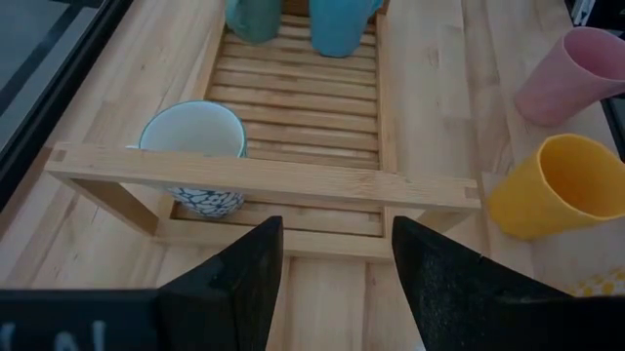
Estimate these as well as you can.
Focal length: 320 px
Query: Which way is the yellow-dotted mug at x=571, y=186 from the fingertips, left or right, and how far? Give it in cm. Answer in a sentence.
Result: The left/right displacement of the yellow-dotted mug at x=571, y=186 relative to the tool tip is 26.6 centimeters to the right.
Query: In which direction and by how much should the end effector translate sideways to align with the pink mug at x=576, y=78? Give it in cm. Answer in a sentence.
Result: The TCP must translate sideways to align with the pink mug at x=576, y=78, by 29.0 centimeters to the right.
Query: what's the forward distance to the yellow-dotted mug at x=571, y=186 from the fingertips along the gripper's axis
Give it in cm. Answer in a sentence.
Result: Along the tool axis, the yellow-dotted mug at x=571, y=186 sits beyond the tool tip by 21.8 centimeters.
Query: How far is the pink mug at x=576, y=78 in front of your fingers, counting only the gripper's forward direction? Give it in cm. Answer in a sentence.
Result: The forward distance from the fingertips along the tool axis to the pink mug at x=576, y=78 is 28.3 centimeters.
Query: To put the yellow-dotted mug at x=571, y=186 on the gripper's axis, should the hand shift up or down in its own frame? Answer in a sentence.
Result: In the gripper's frame, pointing straight at the yellow-dotted mug at x=571, y=186 requires the gripper to move down.
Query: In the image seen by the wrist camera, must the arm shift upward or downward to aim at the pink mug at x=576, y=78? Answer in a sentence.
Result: To point right at the pink mug at x=576, y=78, the image-frame shift for the gripper is up.
